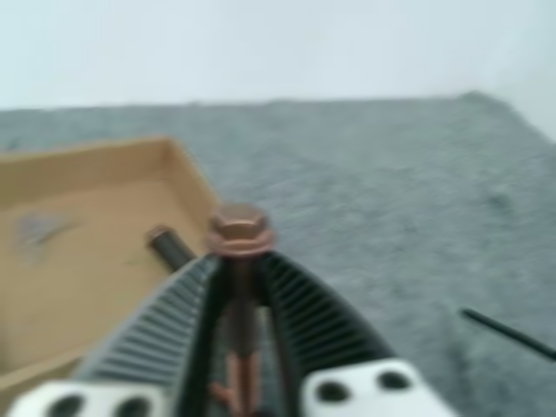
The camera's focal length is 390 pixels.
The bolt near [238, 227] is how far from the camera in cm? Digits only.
10.9
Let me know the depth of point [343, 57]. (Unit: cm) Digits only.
45.9
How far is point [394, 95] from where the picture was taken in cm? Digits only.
53.6
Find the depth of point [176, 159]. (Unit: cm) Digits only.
31.1
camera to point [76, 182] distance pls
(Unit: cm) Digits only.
29.1
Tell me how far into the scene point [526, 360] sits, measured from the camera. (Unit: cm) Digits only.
27.0
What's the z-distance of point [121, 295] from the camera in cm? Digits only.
25.4
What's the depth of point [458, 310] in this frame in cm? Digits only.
29.2
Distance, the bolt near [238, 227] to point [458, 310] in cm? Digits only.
24.3
